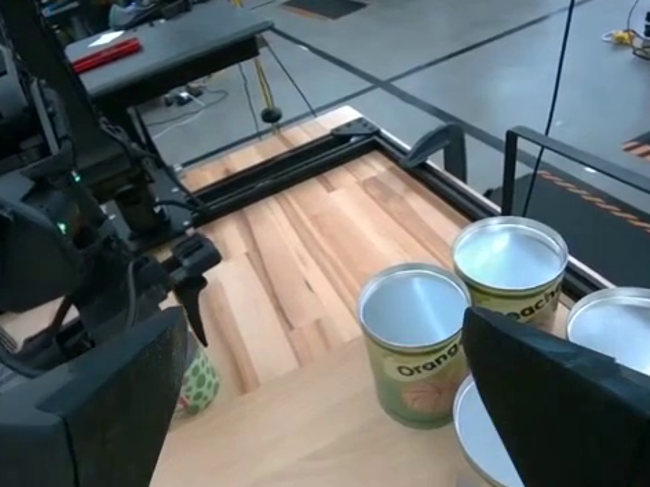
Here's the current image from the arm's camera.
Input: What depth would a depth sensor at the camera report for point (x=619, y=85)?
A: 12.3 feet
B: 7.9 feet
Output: B
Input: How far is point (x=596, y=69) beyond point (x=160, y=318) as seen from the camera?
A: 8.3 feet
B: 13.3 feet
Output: A
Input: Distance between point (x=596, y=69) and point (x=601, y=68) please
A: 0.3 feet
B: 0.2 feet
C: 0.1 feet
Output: C
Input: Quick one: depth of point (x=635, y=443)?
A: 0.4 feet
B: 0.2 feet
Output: B
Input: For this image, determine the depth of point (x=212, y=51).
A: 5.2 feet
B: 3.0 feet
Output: B
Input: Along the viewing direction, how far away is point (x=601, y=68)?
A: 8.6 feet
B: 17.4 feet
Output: A
